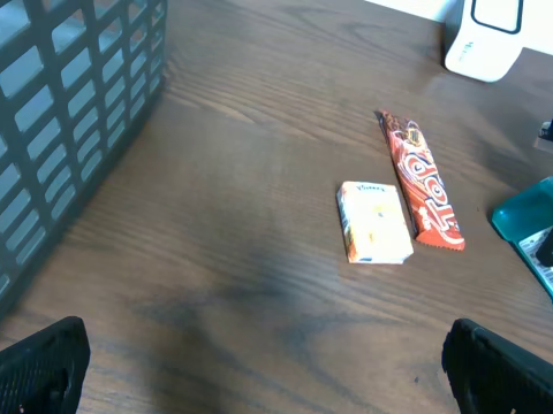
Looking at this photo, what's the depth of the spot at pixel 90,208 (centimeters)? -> About 30.8 centimeters from the camera.
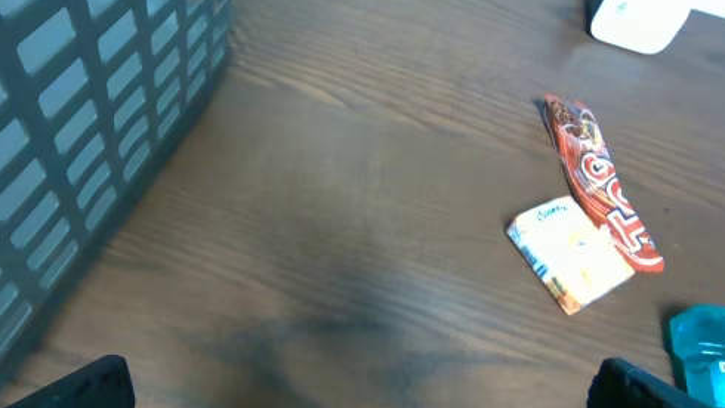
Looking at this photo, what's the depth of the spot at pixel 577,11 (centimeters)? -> About 55.3 centimeters from the camera.
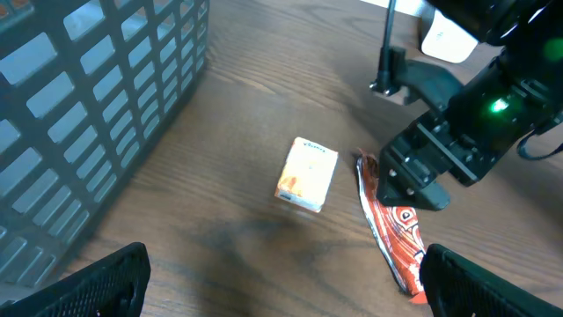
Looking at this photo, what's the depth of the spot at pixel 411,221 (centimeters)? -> About 30.9 centimeters from the camera.
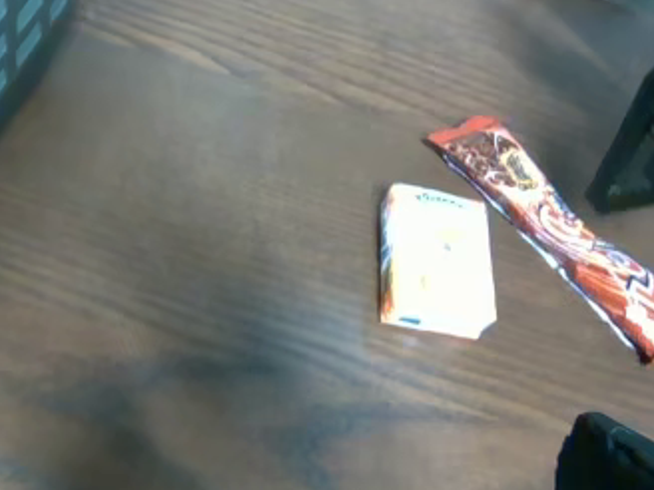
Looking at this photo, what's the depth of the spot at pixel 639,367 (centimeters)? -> About 36.7 centimeters from the camera.
